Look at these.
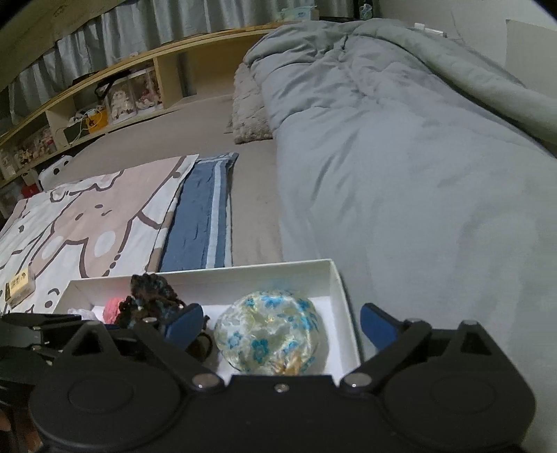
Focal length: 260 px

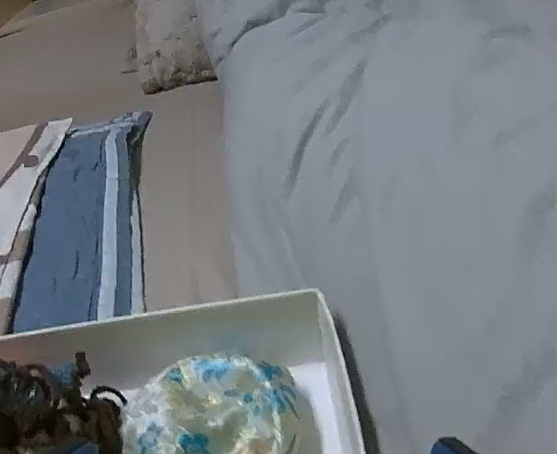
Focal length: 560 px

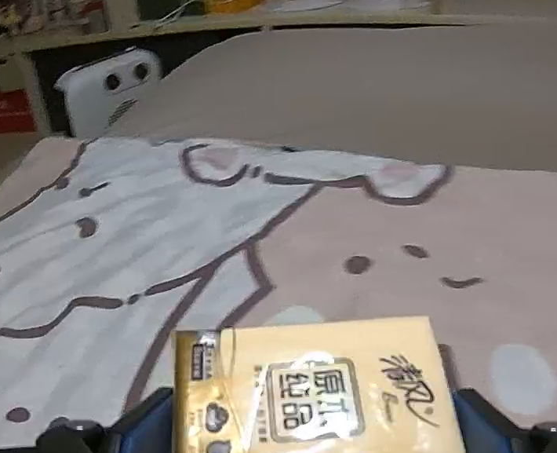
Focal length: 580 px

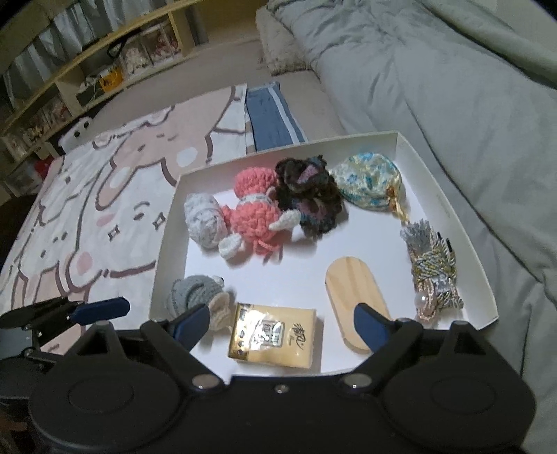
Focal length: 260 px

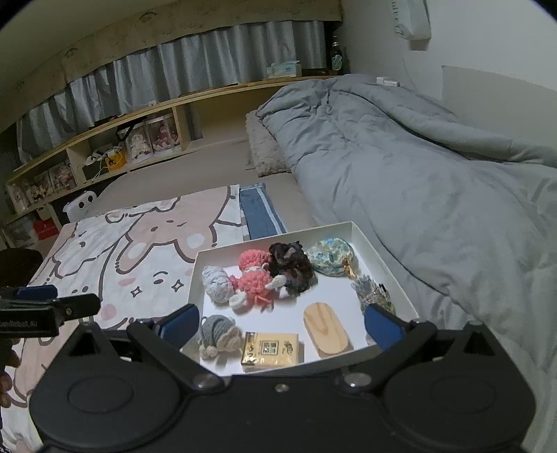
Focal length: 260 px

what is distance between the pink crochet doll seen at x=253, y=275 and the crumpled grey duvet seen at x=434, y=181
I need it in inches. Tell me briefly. Roughly 14.4 inches.
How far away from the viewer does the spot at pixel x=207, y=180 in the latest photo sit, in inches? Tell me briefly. Estimated at 37.5 inches.
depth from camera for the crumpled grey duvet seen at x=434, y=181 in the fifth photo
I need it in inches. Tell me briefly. 16.3 inches or so.
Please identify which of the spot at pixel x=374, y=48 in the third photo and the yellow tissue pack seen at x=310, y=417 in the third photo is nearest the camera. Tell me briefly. Closer: the yellow tissue pack seen at x=310, y=417 in the third photo
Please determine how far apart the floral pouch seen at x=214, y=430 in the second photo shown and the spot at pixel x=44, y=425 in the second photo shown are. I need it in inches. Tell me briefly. Somewhere around 3.0 inches.
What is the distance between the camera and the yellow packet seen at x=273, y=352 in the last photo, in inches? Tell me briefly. The yellow packet seen at x=273, y=352 in the last photo sits about 12.4 inches away.
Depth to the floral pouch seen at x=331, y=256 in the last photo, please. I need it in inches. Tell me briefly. The camera is 17.9 inches from the floral pouch seen at x=331, y=256 in the last photo.
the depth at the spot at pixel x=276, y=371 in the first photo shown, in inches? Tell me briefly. Looks like 6.7 inches.
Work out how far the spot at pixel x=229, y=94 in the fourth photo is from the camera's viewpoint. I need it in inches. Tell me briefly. The depth is 21.5 inches.
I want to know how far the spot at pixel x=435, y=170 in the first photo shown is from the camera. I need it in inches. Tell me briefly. The spot at pixel x=435, y=170 in the first photo shown sits about 6.9 inches away.
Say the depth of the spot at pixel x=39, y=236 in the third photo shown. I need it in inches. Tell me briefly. Maybe 22.4 inches.
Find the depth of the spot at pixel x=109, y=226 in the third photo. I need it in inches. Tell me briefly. It's 22.6 inches away.
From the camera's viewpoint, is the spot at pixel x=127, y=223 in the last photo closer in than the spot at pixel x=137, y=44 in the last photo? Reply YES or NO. YES
